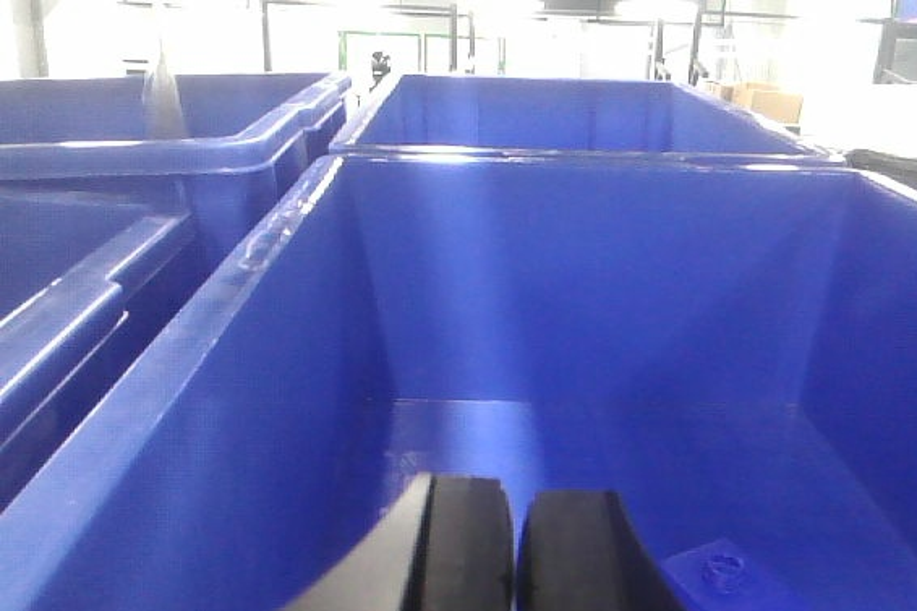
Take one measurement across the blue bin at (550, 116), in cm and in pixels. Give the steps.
True size ≈ 33.7 cm
Edges: (354, 113), (762, 121)
Size in the image = √((762 − 354)² + (121 − 113)²) = 408 px
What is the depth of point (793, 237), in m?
0.53
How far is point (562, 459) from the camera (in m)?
0.50
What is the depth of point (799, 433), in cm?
53.9
